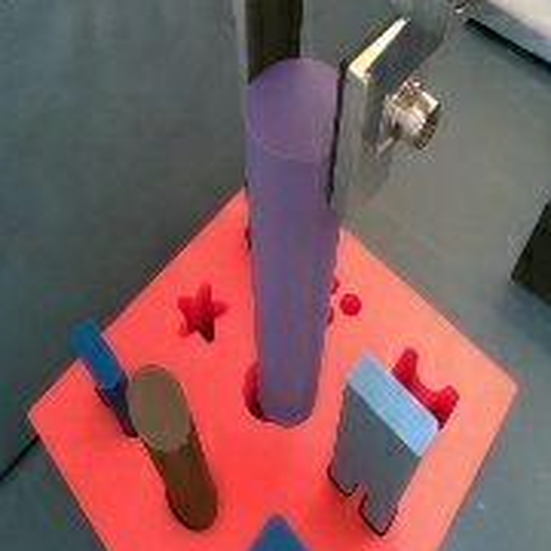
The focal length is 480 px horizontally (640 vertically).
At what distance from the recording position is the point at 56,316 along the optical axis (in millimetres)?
360

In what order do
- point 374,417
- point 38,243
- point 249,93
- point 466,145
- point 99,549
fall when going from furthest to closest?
point 466,145 → point 38,243 → point 99,549 → point 374,417 → point 249,93

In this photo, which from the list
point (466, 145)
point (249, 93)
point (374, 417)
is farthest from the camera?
point (466, 145)

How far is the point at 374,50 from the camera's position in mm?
105

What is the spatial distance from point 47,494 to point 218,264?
171 millimetres

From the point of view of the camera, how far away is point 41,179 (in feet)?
1.15

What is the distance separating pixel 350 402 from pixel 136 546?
14.9cm

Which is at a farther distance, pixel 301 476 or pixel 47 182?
pixel 47 182

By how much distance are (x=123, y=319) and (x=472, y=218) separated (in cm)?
31.4

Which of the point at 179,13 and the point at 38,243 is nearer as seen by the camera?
the point at 38,243

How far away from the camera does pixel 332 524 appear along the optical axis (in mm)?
286

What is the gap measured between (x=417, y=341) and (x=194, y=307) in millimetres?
162

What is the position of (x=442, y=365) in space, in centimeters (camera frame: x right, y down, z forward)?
(11.3, 4.6, 32.6)

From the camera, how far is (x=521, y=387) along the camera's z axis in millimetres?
373

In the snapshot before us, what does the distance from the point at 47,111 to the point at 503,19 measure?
0.50 metres

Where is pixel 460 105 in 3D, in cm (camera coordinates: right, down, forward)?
(20.0, -13.8, 50.8)

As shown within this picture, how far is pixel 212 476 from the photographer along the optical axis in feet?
0.98

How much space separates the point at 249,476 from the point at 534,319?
25.9cm

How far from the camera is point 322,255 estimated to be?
0.515ft

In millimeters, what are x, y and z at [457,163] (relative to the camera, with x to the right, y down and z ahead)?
(182, -84, 472)

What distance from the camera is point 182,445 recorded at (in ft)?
0.67

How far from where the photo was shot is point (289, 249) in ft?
0.50
